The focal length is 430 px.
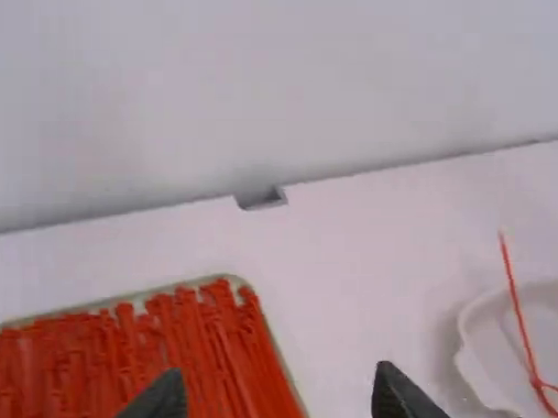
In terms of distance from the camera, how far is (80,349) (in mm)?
365

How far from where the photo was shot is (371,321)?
449 millimetres

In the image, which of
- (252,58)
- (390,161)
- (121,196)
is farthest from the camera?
(390,161)

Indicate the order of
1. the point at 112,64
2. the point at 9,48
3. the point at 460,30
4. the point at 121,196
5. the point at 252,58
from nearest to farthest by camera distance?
the point at 9,48 < the point at 112,64 < the point at 252,58 < the point at 121,196 < the point at 460,30

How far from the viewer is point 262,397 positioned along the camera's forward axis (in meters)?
0.363

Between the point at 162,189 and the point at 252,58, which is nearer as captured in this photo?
the point at 252,58

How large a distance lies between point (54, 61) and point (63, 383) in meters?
0.278

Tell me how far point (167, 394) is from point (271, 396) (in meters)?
0.317

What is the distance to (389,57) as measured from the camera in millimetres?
535

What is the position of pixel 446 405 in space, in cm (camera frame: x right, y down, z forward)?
(15.8, 18.5, 39.4)

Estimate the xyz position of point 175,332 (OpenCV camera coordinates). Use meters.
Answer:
(-0.096, 0.115, 0.393)

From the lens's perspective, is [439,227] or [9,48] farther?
[439,227]

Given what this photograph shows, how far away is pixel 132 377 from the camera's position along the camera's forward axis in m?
0.354

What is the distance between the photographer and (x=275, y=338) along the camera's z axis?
417 mm

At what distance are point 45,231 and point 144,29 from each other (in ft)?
0.788

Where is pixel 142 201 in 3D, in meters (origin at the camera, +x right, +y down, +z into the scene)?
(-0.168, -0.008, 0.528)

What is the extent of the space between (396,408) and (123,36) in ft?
1.335

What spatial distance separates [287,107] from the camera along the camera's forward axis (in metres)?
0.525

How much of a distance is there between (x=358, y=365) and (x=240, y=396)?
0.397 ft

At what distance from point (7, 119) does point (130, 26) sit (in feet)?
0.474

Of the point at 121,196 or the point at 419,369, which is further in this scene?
the point at 121,196

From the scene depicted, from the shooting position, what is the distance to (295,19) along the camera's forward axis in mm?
451

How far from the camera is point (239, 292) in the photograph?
1.444ft
